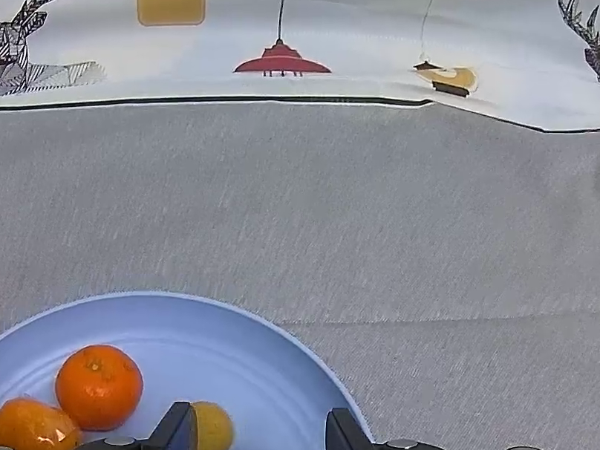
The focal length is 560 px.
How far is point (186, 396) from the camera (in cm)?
25.1
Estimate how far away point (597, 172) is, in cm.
36.6
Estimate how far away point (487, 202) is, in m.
0.35
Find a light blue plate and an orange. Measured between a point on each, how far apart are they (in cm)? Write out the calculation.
Light blue plate: pixel (194, 347), depth ≈ 26.5 cm
Orange: pixel (100, 385), depth ≈ 22.6 cm
Difference in the image plane ≈ 3.8 cm
Depth difference = 26.5 − 22.6 = 3.9 cm
Distance = √(difference in the image plane² + depth difference²) = √(3.8² + 3.9²) = 5.4 cm
